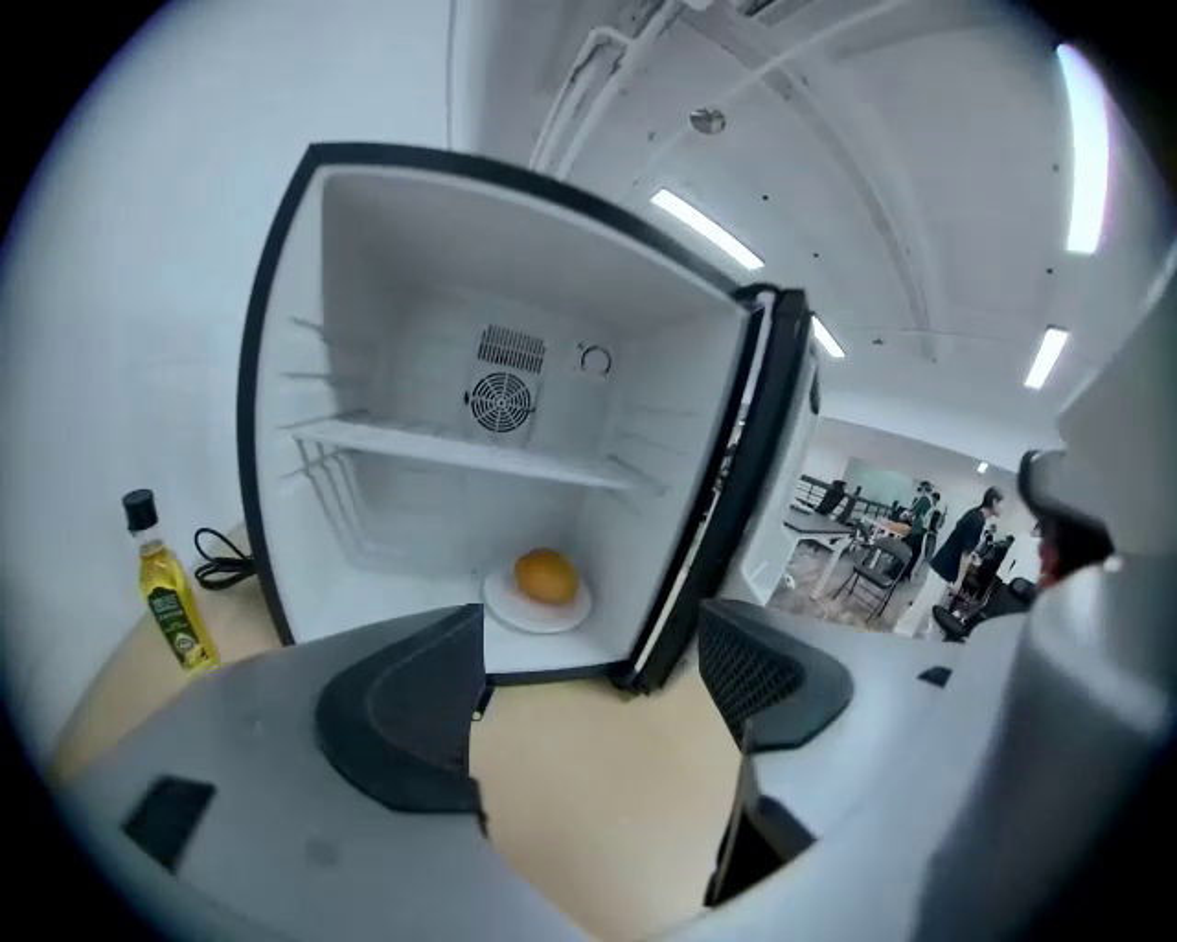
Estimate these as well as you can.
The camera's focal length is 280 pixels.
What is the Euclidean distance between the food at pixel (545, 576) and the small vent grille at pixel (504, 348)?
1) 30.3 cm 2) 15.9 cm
1
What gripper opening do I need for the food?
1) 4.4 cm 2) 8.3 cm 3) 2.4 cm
2
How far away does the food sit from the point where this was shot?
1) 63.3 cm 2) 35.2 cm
2
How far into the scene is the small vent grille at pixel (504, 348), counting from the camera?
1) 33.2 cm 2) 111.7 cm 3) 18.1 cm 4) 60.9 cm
1
